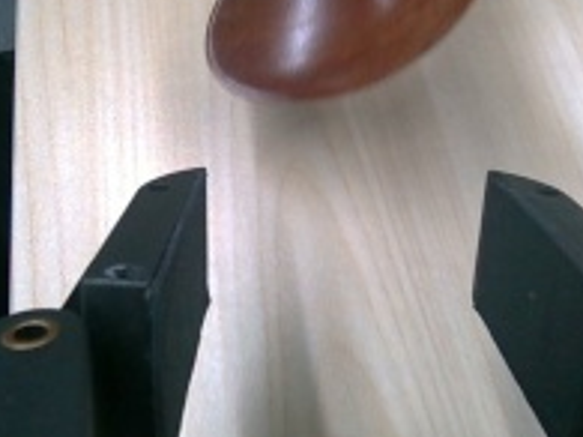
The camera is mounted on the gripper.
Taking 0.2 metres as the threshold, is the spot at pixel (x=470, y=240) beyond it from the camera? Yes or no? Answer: No.
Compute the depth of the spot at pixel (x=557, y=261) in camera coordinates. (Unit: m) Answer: 0.078 metres.
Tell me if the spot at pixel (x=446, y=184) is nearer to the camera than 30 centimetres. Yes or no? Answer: Yes.
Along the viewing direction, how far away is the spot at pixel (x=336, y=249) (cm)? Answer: 14.7 centimetres.
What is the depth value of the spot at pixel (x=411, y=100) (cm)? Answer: 16.2 centimetres.
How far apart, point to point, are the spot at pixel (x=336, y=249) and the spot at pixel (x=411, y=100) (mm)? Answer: 44 millimetres.
